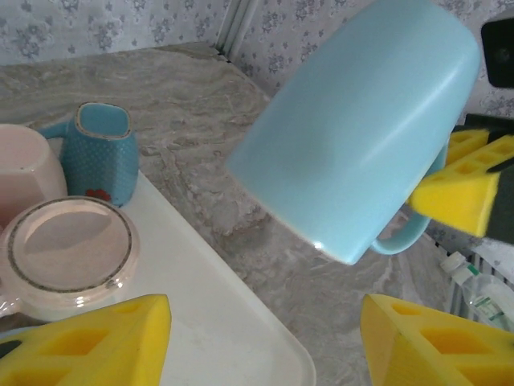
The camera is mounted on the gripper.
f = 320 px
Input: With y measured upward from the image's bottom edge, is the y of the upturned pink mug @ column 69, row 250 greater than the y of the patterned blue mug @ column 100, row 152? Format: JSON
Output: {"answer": "no"}
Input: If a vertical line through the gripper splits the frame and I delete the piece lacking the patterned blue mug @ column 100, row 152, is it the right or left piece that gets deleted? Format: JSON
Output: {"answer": "right"}
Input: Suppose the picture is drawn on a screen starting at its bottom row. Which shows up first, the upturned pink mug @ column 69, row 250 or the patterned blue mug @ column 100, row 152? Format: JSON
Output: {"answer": "the upturned pink mug"}
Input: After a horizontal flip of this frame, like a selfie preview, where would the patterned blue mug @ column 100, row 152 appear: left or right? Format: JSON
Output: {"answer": "right"}
